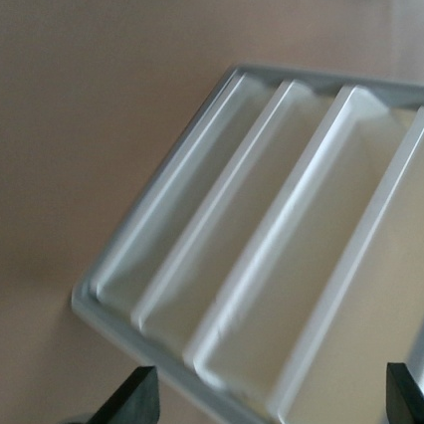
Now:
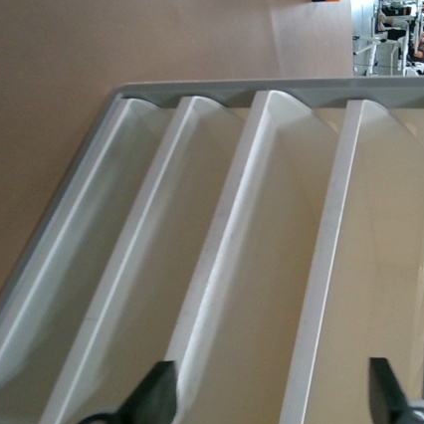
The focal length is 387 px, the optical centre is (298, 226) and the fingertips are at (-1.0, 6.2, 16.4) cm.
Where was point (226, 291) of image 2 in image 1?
[279, 250]
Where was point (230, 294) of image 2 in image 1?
[282, 253]
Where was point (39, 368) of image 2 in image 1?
[142, 272]
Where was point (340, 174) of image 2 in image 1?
[394, 172]
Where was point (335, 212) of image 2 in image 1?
[380, 204]
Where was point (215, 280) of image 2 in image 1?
[272, 239]
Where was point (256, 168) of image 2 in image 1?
[329, 151]
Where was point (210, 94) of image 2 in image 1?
[306, 80]
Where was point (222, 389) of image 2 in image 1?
[261, 324]
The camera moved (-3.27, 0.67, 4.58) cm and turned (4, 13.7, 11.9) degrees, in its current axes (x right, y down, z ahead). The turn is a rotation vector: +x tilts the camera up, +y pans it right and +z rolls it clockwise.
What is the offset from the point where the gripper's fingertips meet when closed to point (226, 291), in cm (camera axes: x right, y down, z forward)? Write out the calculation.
In image 1: (279, 250)
Lens distortion: small
With the camera's turn undone = (279, 250) rotated by (-4, -13.7, -11.9) degrees = (192, 292)
Shift in x = 192 - 226 = -34 px
Pixels from centre = 192 - 298 = -106 px
Depth = (focal length * move right - pixels from centre * move ahead) / shift = (387 * (-3.27) - (-106) * 4.58) / (-34) = (-1265.49 - (-485.48)) / (-34) = -780.01 / (-34) = 22.9 cm
Right of the camera = (x - centre x) * depth / focal length = (226 - 298) * 22.9 / 387 = -4.3 cm
Down from the camera = (y - centre y) * depth / focal length = (291 - 226) * 22.9 / 387 = 3.8 cm
From the fingertips = (right, down, depth) - fingertips = (-4.3, 3.8, 22.9) - (-1.0, 6.2, 16.4) = (-3.3, -2.4, 6.5) cm
If I closed now, would that point be between the fingertips? no
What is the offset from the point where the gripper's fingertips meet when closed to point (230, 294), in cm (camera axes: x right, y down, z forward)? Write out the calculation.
In image 1: (282, 253)
Lens distortion: small
With the camera's turn undone = (282, 253) rotated by (-4, -13.7, -11.9) degrees = (196, 295)
Shift in x = 196 - 230 = -34 px
Pixels from centre = 196 - 298 = -102 px
Depth = (focal length * move right - pixels from centre * move ahead) / shift = (387 * (-3.27) - (-102) * 4.58) / (-34) = (-1265.49 - (-467.16)) / (-34) = -798.33 / (-34) = 23.5 cm
Right of the camera = (x - centre x) * depth / focal length = (230 - 298) * 23.5 / 387 = -4.1 cm
Down from the camera = (y - centre y) * depth / focal length = (294 - 226) * 23.5 / 387 = 4.1 cm
From the fingertips = (right, down, depth) - fingertips = (-4.1, 4.1, 23.5) - (-1.0, 6.2, 16.4) = (-3.1, -2.1, 7.1) cm
If I closed now, would that point be between the fingertips? no
